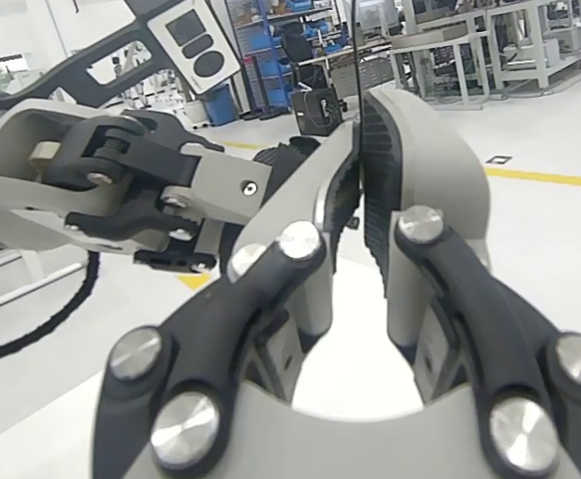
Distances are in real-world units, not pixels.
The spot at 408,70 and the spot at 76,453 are 4.75 metres apart.
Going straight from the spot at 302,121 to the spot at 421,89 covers 1.28 metres.
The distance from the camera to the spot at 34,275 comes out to 2.89 metres.
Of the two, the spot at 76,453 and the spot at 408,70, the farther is the spot at 408,70.
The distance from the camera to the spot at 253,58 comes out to 5.38 metres.
